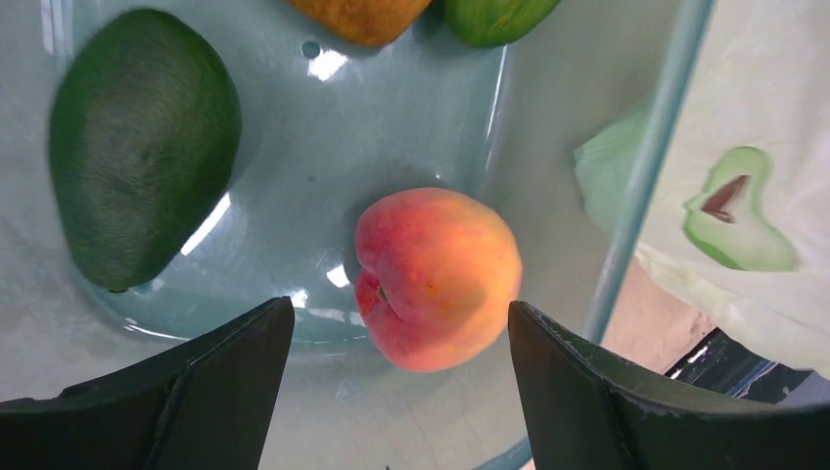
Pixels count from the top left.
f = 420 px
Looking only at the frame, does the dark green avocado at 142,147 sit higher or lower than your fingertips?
Higher
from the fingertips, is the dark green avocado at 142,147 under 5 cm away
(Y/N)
N
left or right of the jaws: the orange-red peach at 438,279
Right
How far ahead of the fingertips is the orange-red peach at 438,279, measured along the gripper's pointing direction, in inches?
Roughly 0.4 in
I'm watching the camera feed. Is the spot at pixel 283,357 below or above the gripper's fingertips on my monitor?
Below
